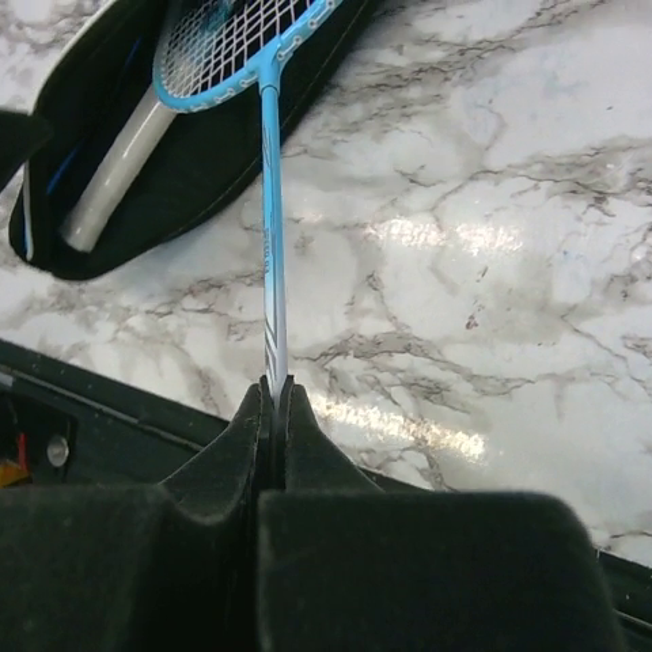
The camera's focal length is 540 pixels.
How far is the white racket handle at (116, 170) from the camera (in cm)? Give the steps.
Real size: about 2.3 cm
Endpoints: (101, 161), (132, 181)
Size in pixels = sqrt((132 - 101)^2 + (181 - 161)^2) = 37 px
Depth = focal length * real size / size in pixels = 540 * 2.3 / 37 = 33.6 cm
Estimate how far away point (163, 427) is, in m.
0.45
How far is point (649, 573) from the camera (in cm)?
27.5
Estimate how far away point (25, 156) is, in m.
0.31
